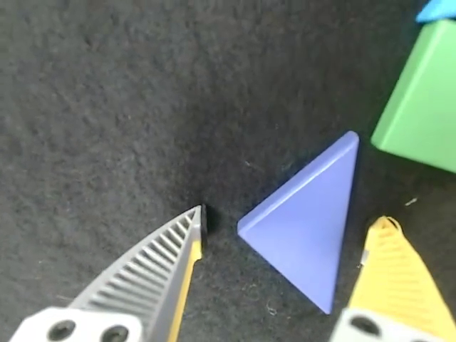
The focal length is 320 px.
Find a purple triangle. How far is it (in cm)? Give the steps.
Pixel: (307, 229)
Endpoints: (253, 208), (345, 223)
Size in pixels = √((345 - 253)² + (223 - 208)²) = 93 px
True size ≈ 3.0 cm
Distance from the camera = focal length · true size / size in pixels = 320 · 3.0 / 93 = 10.3 cm
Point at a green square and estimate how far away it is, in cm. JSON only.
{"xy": [421, 107], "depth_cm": 8.7}
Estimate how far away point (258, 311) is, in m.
0.123
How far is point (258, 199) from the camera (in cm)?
10.6
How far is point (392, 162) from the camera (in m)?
0.099
